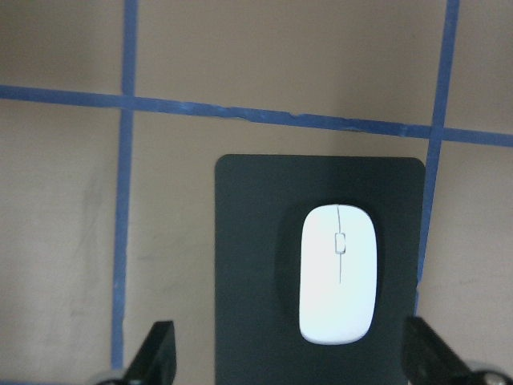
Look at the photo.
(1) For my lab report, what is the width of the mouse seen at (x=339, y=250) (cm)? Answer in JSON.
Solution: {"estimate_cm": 6}
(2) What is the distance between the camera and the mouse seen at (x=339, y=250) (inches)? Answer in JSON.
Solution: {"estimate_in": 11}
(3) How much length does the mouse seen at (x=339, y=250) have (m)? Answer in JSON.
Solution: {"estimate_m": 0.11}
